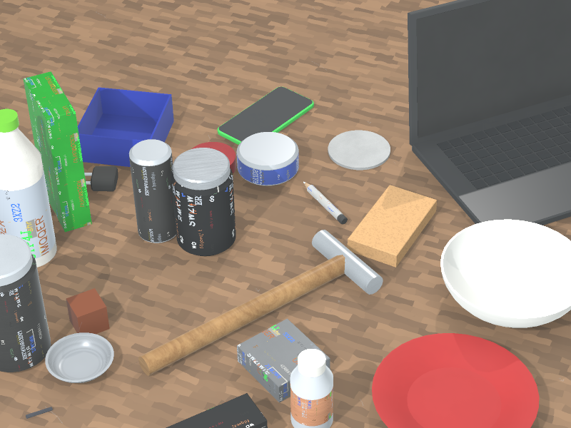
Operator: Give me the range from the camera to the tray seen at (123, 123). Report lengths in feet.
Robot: around 6 feet
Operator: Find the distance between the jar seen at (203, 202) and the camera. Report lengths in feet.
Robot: around 5 feet
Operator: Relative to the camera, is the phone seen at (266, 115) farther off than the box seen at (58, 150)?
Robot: yes
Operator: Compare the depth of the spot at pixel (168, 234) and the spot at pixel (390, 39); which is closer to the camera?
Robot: the spot at pixel (168, 234)
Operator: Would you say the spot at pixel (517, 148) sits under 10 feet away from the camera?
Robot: yes
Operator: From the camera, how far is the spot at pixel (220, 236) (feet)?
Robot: around 5 feet
